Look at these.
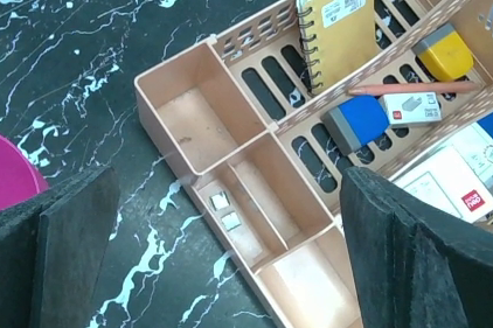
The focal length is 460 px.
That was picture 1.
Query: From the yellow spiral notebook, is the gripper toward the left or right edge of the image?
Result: Left.
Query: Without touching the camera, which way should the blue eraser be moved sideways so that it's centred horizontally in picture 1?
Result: Left.
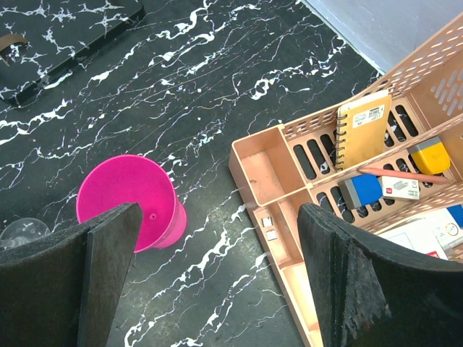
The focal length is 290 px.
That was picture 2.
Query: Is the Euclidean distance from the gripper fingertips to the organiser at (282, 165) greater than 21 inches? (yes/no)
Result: No.
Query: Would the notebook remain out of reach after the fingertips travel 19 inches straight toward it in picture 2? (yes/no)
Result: No.
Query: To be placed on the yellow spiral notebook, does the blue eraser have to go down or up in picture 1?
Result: Up.
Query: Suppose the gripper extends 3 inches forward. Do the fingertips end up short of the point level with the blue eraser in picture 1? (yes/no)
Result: Yes.
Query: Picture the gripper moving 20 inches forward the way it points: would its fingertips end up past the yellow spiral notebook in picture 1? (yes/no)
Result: Yes.
